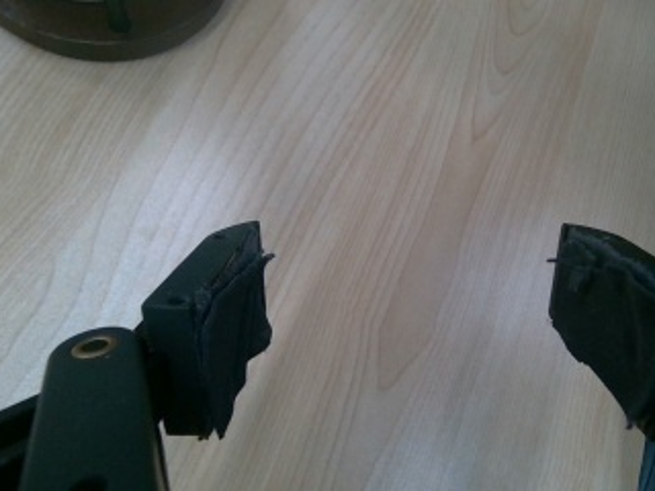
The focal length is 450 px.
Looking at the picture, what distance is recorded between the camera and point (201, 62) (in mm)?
199

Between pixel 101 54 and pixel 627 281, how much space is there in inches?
7.89

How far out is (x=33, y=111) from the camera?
0.181 m

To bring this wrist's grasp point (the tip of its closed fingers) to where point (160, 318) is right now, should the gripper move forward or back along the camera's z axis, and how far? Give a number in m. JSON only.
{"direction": "back", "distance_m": 0.041}

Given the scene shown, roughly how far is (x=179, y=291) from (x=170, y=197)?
0.118m

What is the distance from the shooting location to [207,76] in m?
0.198

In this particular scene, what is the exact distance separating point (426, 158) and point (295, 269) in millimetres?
82

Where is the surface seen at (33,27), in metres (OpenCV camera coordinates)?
(-0.112, -0.083, 0.178)

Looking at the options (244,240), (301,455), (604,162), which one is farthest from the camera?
(604,162)

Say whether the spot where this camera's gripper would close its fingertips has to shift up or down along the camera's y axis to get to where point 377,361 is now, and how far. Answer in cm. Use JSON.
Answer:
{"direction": "down", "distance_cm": 4.5}

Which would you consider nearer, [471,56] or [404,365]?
[404,365]

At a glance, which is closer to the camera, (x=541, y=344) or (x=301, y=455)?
(x=301, y=455)

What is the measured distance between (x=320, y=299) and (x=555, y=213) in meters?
0.128

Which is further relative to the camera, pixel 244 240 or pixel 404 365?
pixel 404 365

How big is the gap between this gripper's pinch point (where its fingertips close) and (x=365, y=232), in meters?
0.083

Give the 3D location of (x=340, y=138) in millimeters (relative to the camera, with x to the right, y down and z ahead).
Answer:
(6, -49, 202)

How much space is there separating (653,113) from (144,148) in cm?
27.6

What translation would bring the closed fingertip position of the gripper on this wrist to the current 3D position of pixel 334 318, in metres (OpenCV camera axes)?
(-0.016, 0.027, 0.070)

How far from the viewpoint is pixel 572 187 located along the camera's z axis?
0.723ft

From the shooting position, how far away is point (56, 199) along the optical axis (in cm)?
17.3

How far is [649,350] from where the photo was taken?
0.070 m

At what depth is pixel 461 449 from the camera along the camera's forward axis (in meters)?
0.176

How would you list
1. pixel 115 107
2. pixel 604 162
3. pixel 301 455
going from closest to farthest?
pixel 301 455 < pixel 115 107 < pixel 604 162

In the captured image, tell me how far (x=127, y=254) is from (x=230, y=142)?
6.1cm

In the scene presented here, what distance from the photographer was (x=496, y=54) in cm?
23.3

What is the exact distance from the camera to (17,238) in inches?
6.60

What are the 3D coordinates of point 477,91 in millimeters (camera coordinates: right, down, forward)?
(78, -80, 225)
